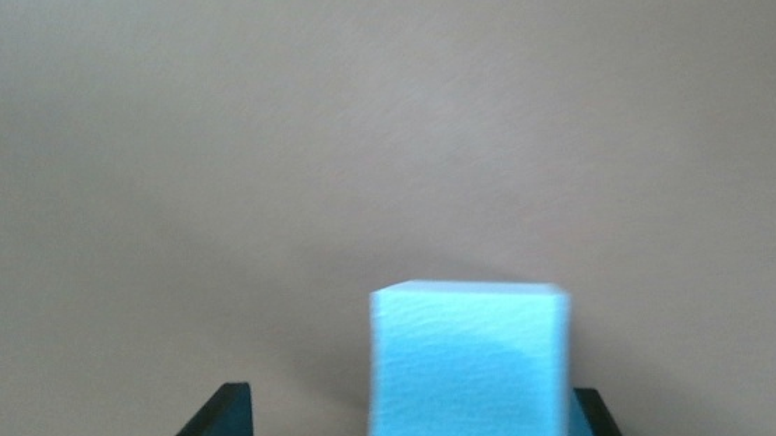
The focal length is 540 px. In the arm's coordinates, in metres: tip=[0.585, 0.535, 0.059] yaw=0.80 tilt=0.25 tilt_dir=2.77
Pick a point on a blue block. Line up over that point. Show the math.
Blue block: at (470, 357)
Where the gripper would land: (415, 398)
Offset right in the image ~ 0.018 m
Offset up in the image ~ 0.013 m
Image right, in the arm's axes = (cos(yaw), sin(yaw)) = (cos(0.80), sin(0.80)) = (0.697, 0.717)
Image up, in the arm's axes = (-sin(yaw), cos(yaw)) = (-0.717, 0.697)
Move = offset right * image right + offset up * image up = 0.018 * (0.697, 0.717) + 0.013 * (-0.717, 0.697) = (0.003, 0.022) m
Target = tip + move = (0.585, 0.535) + (0.003, 0.022) = (0.588, 0.557) m
Distance to move = sqrt(0.003**2 + 0.022**2) = 0.022 m
Already lined up (within 0.02 m)? 0.022 >= 0.02, so no
